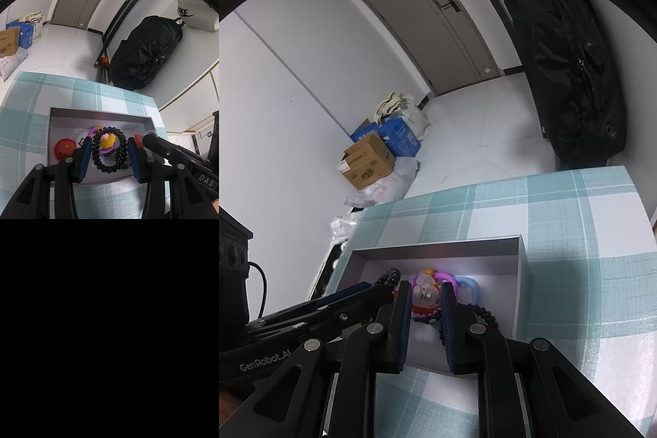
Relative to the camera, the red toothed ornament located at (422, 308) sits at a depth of 17.3 cm.
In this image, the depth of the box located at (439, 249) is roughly 17.4 cm.
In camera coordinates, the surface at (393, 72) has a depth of 168.5 cm.
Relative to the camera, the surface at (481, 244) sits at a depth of 15.4 cm.
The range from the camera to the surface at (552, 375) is 4.6 cm.
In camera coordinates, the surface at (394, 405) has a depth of 13.8 cm.
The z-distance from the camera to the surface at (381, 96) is 151.9 cm.
